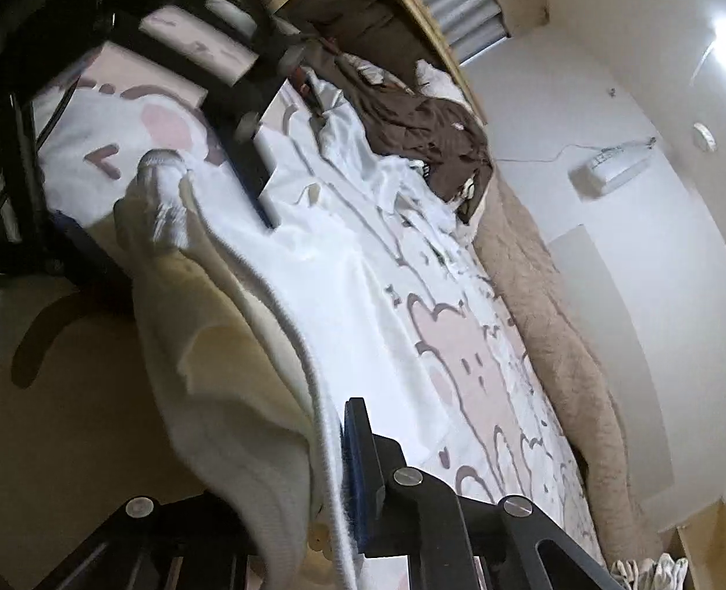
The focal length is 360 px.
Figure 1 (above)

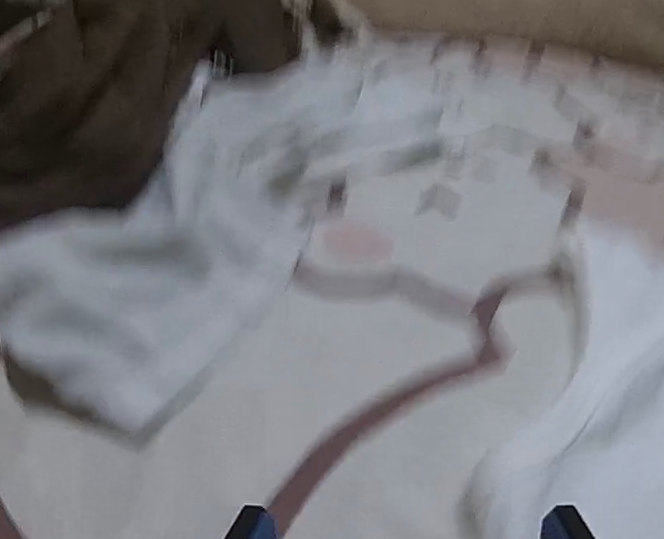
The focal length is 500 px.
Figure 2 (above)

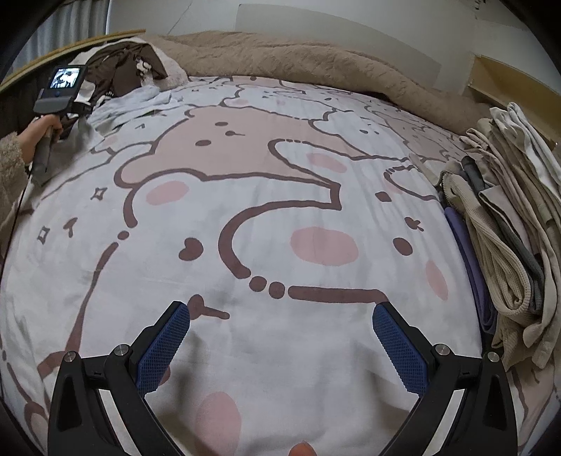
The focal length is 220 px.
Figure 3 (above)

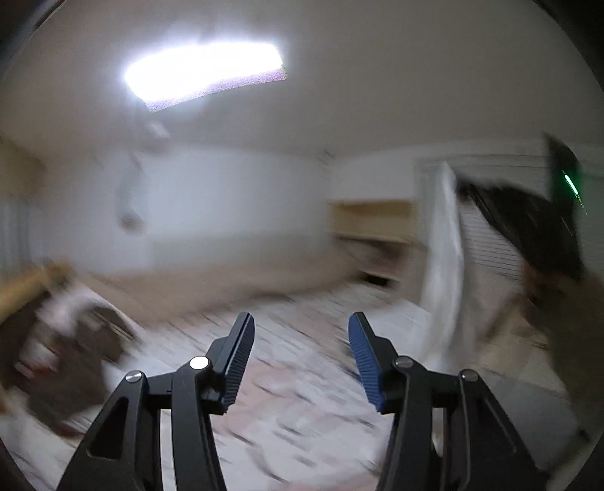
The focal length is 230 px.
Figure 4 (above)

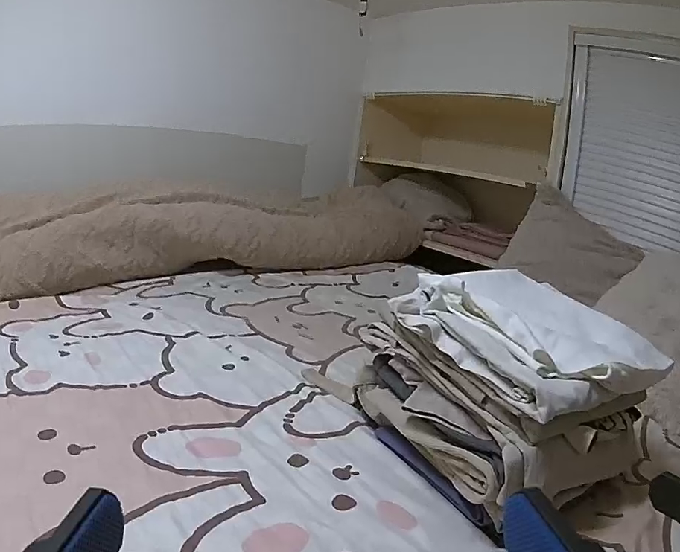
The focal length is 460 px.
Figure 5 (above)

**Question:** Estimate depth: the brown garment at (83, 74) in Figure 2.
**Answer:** approx. 32.7 cm

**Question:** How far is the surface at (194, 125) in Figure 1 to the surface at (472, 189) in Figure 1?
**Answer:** approx. 70.7 cm

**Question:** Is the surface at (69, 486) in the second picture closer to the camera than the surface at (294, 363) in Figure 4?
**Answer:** yes

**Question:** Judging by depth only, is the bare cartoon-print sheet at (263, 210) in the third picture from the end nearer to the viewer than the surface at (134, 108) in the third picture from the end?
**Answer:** yes

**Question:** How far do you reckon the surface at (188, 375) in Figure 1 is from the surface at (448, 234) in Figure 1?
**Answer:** approx. 73.0 cm

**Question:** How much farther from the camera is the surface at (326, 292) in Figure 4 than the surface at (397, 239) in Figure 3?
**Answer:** 129.0 cm

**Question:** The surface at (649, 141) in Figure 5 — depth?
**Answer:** approx. 94.7 cm

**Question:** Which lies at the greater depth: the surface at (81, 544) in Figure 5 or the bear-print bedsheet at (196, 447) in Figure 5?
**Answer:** the bear-print bedsheet at (196, 447) in Figure 5

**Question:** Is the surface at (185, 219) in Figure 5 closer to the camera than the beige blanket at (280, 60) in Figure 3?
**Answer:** no

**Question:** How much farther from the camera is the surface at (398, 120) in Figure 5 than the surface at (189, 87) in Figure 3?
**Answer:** 125.8 cm

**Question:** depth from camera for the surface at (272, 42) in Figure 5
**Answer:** approx. 139.4 cm

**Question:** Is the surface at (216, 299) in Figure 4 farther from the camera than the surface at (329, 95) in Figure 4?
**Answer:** yes

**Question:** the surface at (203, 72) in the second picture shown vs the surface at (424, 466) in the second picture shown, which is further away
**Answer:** the surface at (203, 72) in the second picture shown

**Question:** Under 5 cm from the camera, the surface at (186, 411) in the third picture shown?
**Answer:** no

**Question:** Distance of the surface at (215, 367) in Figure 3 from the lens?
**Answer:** approx. 10.9 cm

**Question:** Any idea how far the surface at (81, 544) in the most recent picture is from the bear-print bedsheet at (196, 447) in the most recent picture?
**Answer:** approx. 42.2 cm

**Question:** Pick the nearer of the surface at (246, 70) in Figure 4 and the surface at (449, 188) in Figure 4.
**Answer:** the surface at (449, 188) in Figure 4

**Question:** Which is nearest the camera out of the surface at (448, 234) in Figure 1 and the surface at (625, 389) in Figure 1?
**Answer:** the surface at (448, 234) in Figure 1

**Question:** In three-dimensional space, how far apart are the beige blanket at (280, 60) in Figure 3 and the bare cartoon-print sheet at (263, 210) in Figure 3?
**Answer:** approx. 77.7 cm

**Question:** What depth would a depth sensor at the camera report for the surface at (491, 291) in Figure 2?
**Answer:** approx. 25.8 cm

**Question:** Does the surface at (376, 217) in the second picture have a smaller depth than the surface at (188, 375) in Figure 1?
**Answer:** no

